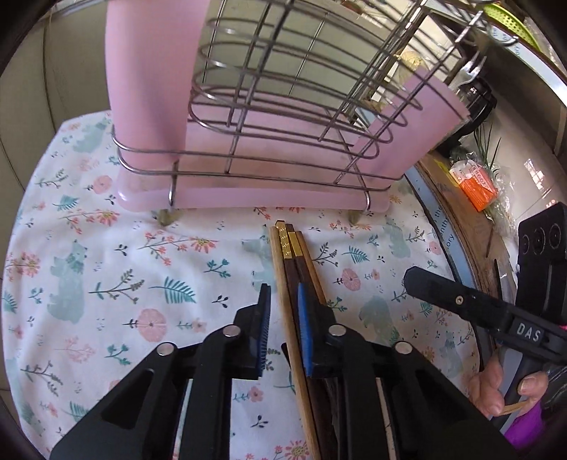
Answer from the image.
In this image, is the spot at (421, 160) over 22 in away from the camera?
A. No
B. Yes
A
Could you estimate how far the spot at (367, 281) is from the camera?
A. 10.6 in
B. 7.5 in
B
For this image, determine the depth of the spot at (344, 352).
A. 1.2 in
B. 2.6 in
B
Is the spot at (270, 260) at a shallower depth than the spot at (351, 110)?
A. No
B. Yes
B
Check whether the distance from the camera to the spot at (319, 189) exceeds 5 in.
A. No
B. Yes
B
